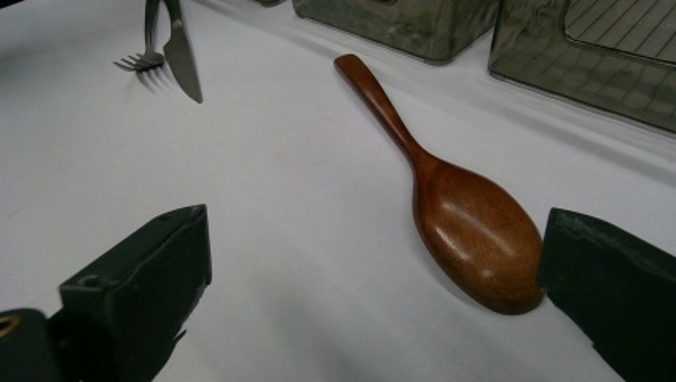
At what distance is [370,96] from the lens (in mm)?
196

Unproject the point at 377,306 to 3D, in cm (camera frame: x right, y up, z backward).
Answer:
(1.4, -4.2, -12.7)

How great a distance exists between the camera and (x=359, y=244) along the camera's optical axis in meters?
0.144

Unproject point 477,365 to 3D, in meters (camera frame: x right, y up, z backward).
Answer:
(0.045, -0.056, -0.110)

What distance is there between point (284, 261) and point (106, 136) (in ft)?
0.530

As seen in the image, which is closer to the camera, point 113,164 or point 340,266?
point 340,266

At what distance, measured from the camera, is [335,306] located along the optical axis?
0.129 m

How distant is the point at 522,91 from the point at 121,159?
0.759 ft

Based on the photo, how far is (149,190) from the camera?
183 millimetres

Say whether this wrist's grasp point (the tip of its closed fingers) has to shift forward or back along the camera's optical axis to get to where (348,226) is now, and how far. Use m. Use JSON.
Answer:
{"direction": "forward", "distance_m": 0.038}

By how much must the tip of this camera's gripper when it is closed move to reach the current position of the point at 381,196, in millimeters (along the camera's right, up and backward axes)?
(11, 4, -45)

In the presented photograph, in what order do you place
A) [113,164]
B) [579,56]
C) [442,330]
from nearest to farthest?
1. [442,330]
2. [579,56]
3. [113,164]

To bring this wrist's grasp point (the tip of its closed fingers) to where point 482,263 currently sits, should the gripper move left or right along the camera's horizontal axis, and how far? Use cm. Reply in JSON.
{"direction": "right", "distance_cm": 4.2}

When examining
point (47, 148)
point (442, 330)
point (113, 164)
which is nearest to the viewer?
point (442, 330)

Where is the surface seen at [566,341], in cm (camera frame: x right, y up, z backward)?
(7.3, -4.8, -11.0)

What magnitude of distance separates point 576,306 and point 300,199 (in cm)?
11.5

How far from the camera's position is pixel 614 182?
0.145 metres

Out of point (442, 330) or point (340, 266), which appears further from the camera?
point (340, 266)

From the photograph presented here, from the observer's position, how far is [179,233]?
0.221 ft

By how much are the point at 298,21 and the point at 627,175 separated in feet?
0.800

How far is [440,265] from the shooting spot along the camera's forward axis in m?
0.128

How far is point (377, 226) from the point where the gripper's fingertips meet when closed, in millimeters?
38

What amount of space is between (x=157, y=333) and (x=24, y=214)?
185mm

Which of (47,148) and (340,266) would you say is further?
(47,148)

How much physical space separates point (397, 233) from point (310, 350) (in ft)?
0.187

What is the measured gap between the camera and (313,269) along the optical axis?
0.140 meters

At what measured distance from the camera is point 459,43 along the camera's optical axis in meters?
0.214
